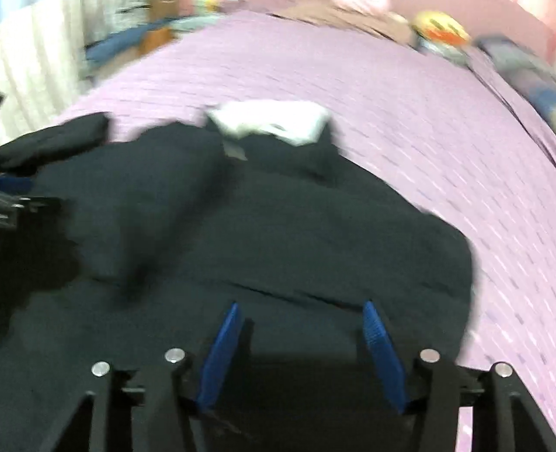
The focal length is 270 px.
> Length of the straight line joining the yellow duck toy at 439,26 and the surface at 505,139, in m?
0.936 metres
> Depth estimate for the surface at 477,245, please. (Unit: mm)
281 millimetres
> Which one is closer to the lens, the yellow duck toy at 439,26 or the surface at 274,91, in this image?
the surface at 274,91
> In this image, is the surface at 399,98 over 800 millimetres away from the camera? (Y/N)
N
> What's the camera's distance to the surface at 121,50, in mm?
1171 millimetres
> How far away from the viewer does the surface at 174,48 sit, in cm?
72.2 centimetres
